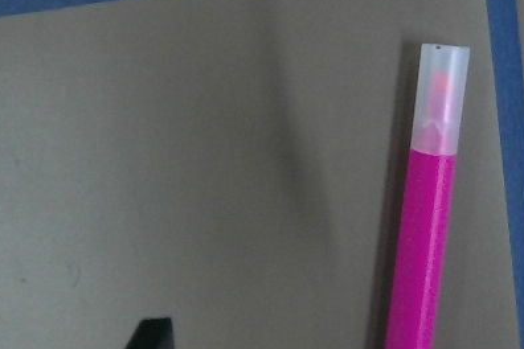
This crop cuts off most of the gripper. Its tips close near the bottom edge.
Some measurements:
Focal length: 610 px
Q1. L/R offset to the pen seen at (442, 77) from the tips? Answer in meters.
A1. right by 0.030 meters

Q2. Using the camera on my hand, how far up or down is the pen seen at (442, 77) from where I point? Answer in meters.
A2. up by 0.065 meters

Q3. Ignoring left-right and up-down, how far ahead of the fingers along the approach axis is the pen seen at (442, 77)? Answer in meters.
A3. 0.045 meters

